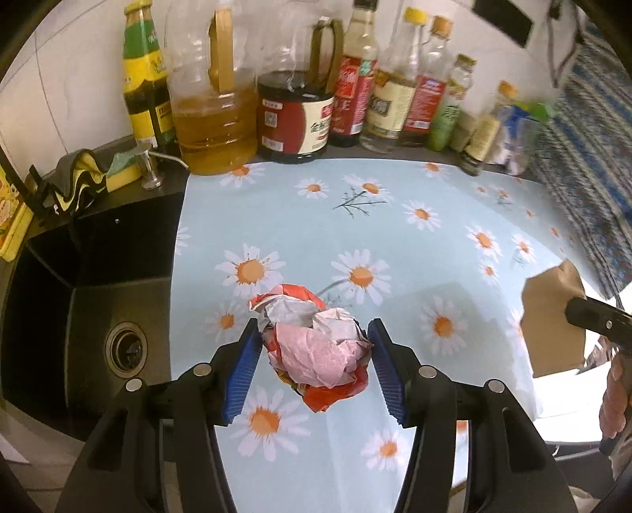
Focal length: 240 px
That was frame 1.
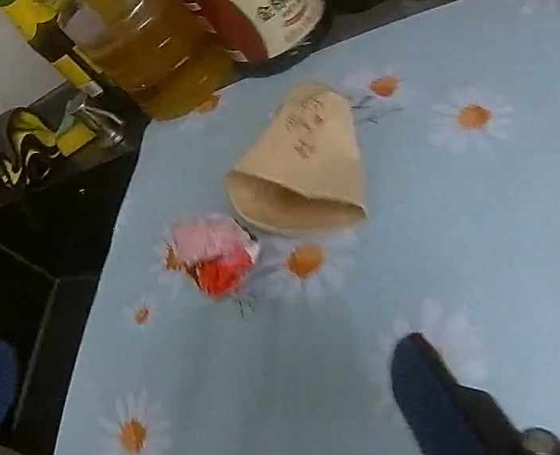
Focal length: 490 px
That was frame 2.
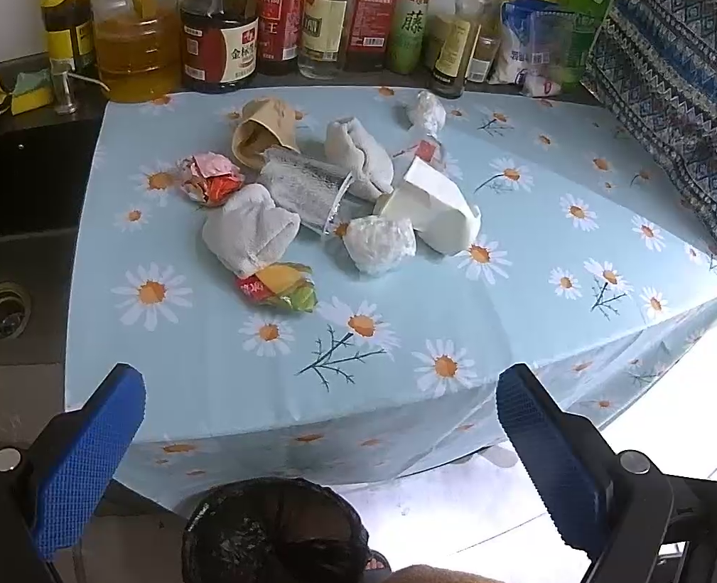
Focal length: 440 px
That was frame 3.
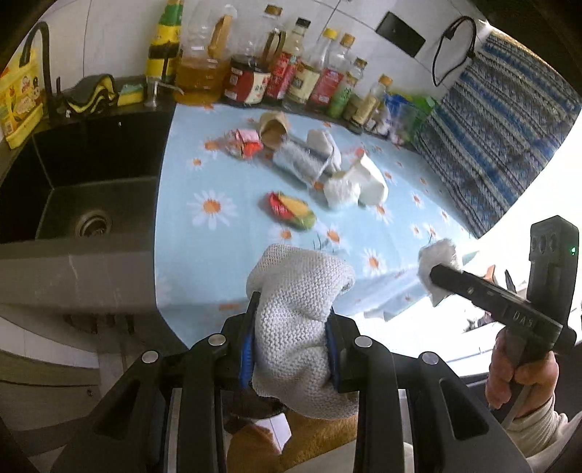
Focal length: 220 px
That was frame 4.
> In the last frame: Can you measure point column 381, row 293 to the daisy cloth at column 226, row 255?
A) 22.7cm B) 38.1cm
B)
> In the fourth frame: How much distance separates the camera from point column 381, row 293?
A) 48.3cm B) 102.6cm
A)
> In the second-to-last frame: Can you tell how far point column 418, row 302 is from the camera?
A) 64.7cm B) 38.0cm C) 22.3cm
B)
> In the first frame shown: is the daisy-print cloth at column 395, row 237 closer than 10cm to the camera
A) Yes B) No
B)
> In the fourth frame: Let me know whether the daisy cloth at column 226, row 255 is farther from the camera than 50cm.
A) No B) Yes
A)
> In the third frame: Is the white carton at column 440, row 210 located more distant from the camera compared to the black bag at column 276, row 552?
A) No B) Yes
A)
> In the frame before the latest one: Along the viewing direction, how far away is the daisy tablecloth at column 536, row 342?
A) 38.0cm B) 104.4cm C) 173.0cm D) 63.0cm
A)
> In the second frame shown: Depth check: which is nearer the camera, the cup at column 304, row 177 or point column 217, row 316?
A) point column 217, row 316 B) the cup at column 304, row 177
B)
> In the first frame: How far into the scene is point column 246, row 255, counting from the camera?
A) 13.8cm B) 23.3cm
B)
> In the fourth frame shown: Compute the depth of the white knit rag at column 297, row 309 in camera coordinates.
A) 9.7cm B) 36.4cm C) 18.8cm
A)
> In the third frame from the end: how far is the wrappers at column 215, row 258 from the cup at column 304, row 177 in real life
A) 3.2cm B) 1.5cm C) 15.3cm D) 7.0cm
D)
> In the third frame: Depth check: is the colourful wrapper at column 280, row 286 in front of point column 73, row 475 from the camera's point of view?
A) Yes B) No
B)
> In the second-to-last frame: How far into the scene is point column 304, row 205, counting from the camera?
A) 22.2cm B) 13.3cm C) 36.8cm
C)
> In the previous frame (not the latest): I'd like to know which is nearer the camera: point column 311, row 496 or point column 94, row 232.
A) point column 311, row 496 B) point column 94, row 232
B)
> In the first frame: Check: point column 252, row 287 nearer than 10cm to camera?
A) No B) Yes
A)
